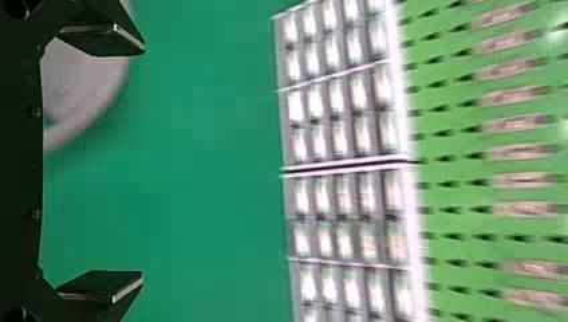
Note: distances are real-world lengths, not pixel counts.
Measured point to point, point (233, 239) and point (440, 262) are 40.3 cm apart.
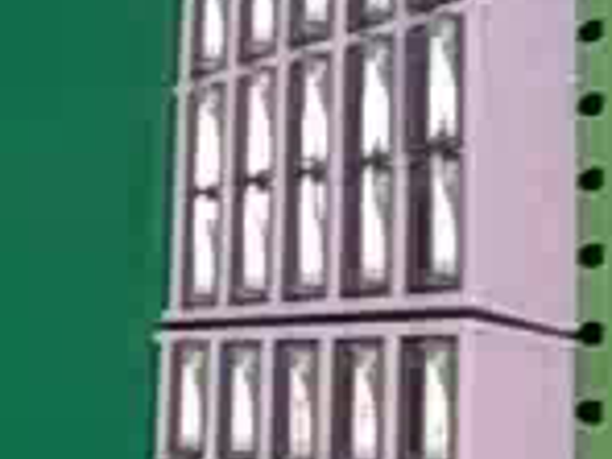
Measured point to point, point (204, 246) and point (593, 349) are 25.4 cm apart.
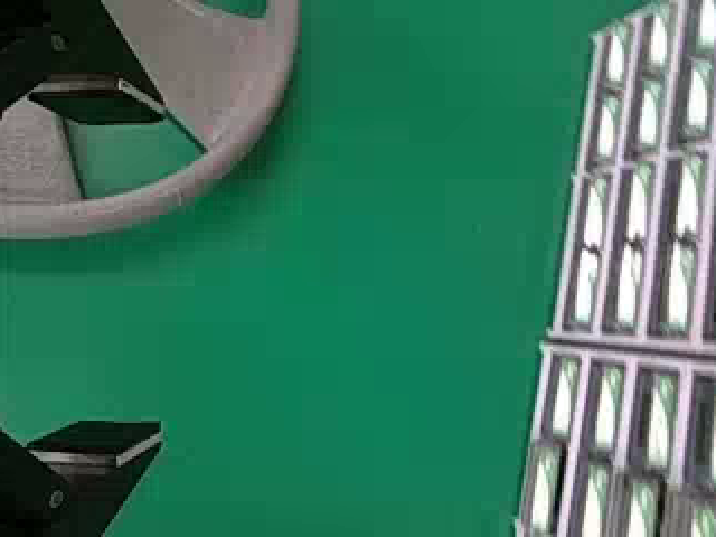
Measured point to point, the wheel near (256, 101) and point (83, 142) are 12.0 cm apart.
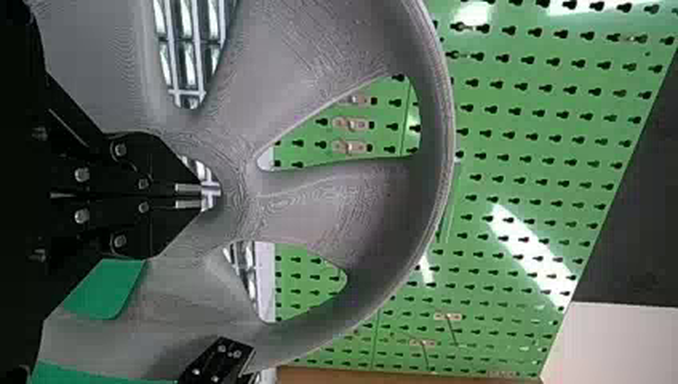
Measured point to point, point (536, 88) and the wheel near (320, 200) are 66.8 cm apart.
